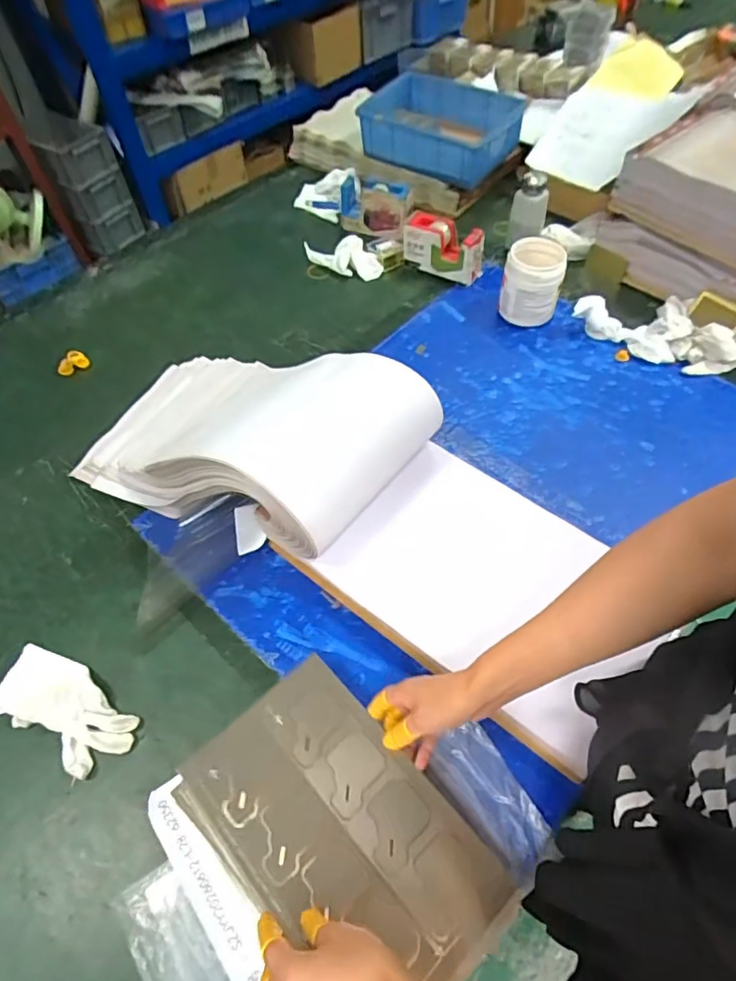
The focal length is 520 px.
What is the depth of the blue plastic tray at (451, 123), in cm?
104.0
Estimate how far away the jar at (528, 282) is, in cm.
86.5
